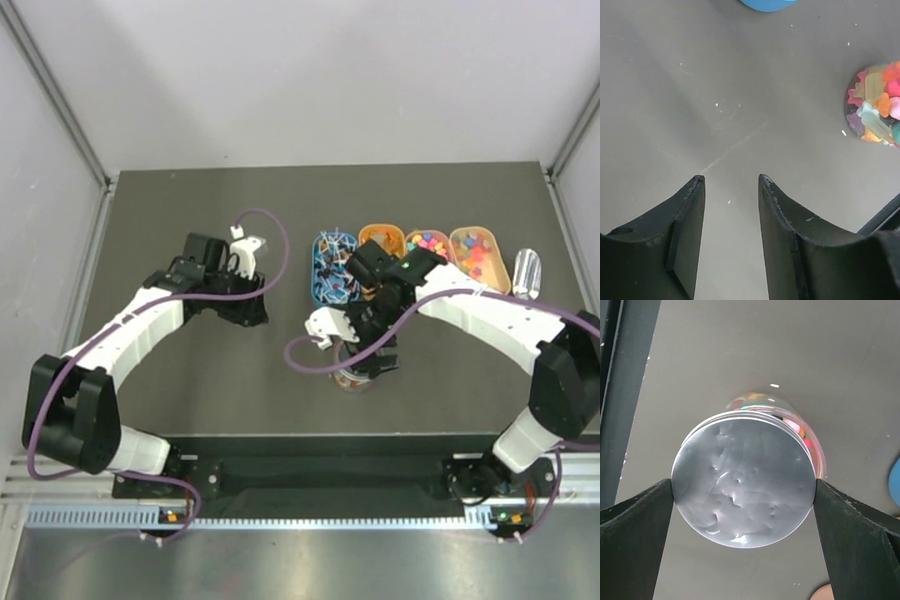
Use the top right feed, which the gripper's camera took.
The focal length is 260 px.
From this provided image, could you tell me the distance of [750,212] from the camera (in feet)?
0.871

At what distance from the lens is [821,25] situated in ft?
0.833

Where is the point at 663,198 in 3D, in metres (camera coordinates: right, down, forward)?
(-0.077, 0.043, 0.229)

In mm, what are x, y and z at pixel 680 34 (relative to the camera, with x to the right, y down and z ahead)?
(-56, -93, 207)

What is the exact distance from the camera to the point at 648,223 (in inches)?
3.13

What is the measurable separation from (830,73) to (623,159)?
21.0 cm

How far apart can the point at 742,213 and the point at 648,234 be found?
201mm

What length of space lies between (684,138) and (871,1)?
230mm

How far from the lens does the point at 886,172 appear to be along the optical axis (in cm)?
32.5

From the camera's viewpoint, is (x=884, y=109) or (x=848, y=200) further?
(x=848, y=200)

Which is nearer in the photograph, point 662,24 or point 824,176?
point 662,24

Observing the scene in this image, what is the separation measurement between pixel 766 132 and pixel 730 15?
0.354 feet

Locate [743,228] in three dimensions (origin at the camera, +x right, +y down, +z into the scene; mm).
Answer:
(-7, 79, 267)

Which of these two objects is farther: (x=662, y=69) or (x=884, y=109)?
(x=884, y=109)

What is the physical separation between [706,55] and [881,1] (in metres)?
0.192

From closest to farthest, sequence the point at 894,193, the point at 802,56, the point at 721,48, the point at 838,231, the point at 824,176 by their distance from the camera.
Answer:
the point at 838,231 → the point at 721,48 → the point at 802,56 → the point at 824,176 → the point at 894,193

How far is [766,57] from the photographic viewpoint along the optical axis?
0.240m

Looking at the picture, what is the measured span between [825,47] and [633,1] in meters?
0.176

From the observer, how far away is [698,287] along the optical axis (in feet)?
0.854

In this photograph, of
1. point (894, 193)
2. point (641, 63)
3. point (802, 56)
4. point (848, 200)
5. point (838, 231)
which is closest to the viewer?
point (838, 231)

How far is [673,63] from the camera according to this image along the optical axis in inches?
8.27

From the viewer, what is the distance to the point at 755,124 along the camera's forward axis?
24.9 centimetres

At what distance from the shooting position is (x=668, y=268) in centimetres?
6.6
